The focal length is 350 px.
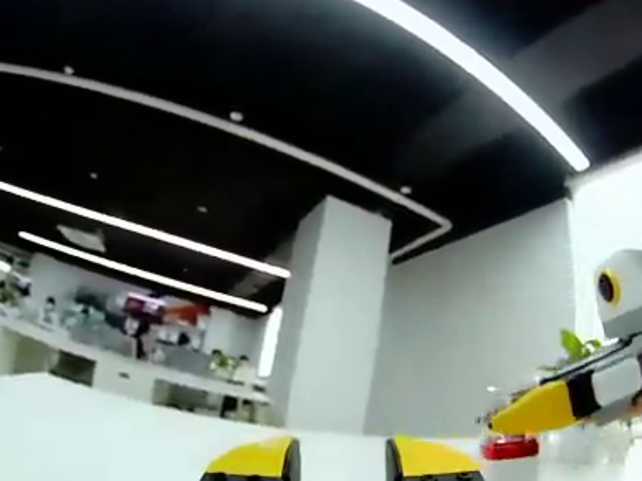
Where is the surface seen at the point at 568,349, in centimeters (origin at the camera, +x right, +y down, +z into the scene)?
(71.5, 29.6, 79.3)

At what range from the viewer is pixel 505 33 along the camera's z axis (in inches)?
61.41

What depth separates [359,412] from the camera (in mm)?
2687

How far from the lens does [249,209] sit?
12.608 feet

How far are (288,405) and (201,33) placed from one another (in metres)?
2.810

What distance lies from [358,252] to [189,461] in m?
2.838

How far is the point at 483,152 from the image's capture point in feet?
8.299

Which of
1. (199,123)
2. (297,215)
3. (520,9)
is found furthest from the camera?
(297,215)

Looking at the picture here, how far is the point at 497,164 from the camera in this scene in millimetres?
2589

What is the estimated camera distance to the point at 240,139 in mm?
2883

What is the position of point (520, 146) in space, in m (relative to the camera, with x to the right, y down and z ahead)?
(1.520, -0.770, 2.338)

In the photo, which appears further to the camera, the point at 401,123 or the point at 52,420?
the point at 401,123

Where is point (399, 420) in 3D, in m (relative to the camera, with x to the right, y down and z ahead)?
(0.801, 1.830, 3.186)

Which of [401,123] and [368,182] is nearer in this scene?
[401,123]

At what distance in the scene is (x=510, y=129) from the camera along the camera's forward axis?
2.232 m

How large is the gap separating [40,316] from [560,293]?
20.910 feet

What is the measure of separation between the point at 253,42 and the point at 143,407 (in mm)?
2222

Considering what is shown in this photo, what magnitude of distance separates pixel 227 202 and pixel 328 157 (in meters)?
1.433

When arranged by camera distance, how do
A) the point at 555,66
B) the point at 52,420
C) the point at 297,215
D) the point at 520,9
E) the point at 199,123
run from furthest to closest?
the point at 297,215, the point at 199,123, the point at 555,66, the point at 520,9, the point at 52,420

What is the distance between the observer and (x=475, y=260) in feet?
10.307

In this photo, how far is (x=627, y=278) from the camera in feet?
0.570

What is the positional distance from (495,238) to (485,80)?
1737 mm
